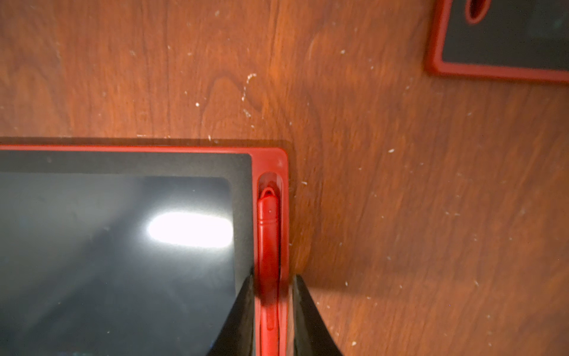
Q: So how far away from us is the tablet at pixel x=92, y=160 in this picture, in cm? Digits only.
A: 8.7
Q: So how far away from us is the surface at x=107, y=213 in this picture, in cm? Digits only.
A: 9.2
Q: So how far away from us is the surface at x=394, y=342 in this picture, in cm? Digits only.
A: 10.5
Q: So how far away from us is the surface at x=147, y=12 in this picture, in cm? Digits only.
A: 7.3
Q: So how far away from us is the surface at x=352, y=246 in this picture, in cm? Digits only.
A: 9.3
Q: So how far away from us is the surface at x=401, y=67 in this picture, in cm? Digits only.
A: 7.5
